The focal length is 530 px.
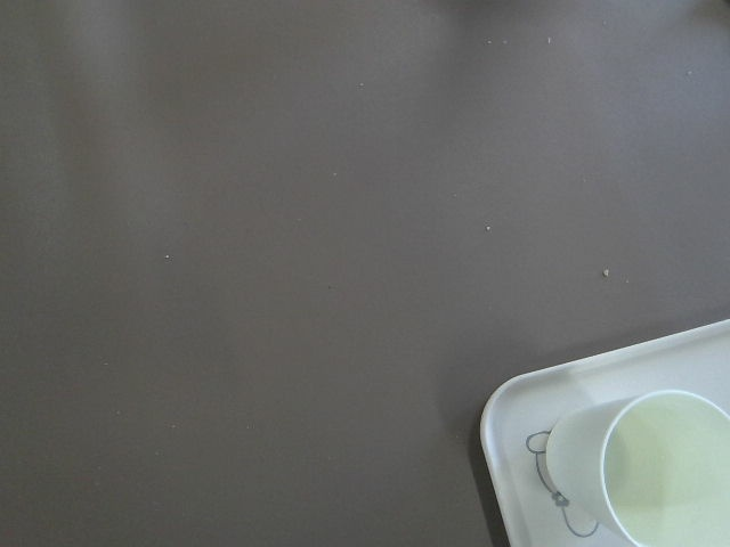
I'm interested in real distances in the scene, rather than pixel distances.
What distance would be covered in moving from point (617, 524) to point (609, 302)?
0.505 feet

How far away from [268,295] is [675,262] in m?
0.27

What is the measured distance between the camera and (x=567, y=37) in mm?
388

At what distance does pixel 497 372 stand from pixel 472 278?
60mm

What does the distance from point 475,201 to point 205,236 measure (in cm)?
17.5

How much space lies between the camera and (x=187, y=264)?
0.32 metres

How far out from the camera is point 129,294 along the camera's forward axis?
0.32 metres

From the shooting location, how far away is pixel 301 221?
337mm

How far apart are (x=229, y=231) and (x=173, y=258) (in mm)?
37

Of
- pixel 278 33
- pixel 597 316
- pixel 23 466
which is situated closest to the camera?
pixel 23 466

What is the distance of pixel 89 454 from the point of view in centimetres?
29.4

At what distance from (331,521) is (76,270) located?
0.686 feet

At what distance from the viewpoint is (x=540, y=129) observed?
36.8 cm

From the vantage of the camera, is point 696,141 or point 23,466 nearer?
point 23,466

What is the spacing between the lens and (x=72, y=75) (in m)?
0.34

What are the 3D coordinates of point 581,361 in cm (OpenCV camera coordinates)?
(13.2, 5.2, 32.6)

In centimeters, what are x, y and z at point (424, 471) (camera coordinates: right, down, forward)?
(3.5, 11.4, 30.9)

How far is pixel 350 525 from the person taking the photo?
0.30 m

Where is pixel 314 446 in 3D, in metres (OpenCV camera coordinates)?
(-0.030, 0.098, 0.307)

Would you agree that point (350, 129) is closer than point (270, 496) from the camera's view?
No

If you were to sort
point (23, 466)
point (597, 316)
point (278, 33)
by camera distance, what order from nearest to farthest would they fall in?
1. point (23, 466)
2. point (597, 316)
3. point (278, 33)

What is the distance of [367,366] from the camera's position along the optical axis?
320 mm
